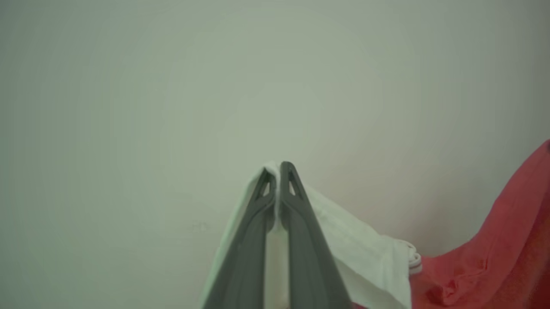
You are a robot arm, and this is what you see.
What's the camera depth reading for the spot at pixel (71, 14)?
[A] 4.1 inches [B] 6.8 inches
B
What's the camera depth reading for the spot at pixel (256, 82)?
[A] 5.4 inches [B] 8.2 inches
B
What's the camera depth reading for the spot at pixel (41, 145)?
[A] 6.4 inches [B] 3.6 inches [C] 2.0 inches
A
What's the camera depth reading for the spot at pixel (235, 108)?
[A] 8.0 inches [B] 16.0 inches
A
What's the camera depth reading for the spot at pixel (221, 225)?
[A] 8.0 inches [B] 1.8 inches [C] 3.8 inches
A
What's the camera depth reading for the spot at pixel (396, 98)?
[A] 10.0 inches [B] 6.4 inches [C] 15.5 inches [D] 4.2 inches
A
